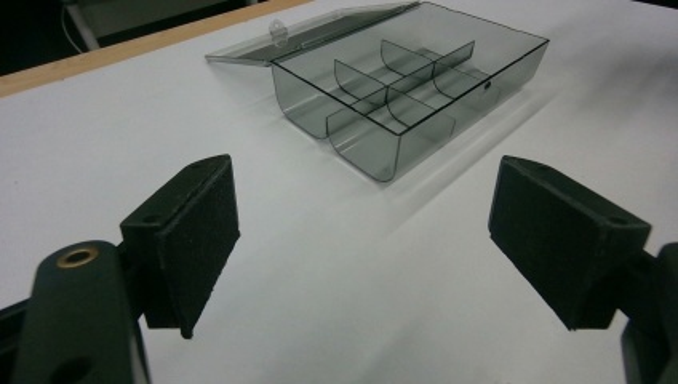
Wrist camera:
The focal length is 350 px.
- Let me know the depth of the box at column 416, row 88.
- Estimated at 287mm.
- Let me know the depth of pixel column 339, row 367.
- Estimated at 149mm.
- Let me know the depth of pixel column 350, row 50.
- Estimated at 299mm.
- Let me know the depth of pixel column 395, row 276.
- Estimated at 180mm.
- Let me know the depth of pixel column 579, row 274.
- Estimated at 75mm.
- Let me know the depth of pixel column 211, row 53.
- Estimated at 359mm.
